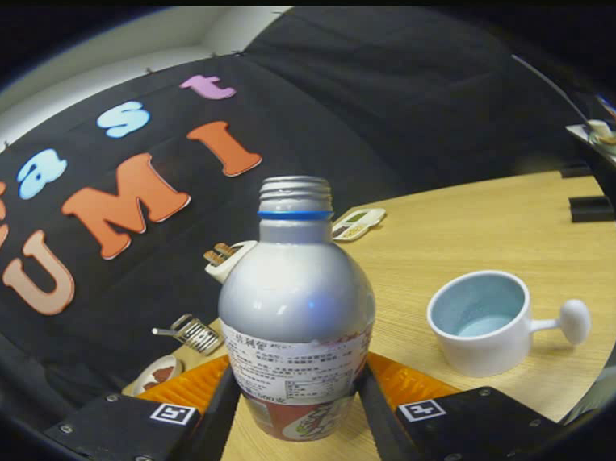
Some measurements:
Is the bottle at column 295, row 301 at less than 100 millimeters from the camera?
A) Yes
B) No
A) Yes
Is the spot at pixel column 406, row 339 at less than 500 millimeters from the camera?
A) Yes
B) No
A) Yes
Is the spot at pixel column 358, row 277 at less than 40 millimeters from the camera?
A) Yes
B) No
B) No
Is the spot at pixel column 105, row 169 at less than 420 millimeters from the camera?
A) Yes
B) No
B) No
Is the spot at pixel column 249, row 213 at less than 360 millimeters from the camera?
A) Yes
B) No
B) No
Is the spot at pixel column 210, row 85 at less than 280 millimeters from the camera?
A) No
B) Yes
A) No
